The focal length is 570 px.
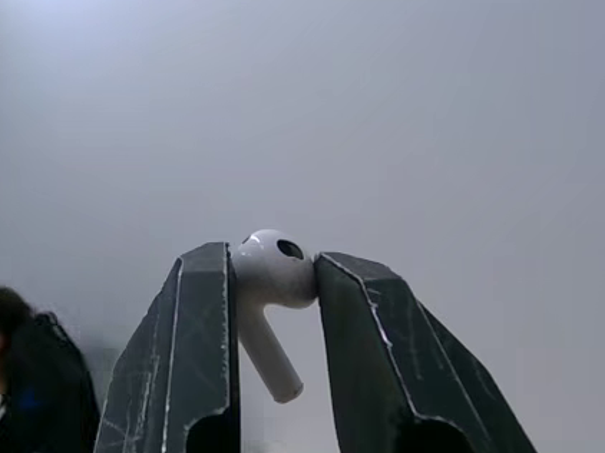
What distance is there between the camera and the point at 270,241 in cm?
10.2

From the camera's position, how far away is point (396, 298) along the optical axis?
0.075 metres

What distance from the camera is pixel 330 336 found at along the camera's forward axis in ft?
0.302

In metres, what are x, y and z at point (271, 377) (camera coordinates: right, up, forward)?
(-0.007, -0.032, 0.121)

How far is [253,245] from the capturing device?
0.101 metres

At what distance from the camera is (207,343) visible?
0.065 m

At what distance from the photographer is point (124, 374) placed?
6.1cm

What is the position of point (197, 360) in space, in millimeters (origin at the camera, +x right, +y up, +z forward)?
(-12, -15, 62)

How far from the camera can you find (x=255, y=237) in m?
0.104

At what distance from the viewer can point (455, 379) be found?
0.066 m

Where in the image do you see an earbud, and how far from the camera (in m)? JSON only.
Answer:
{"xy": [271, 298], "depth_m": 0.101}

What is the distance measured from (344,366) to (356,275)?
13mm
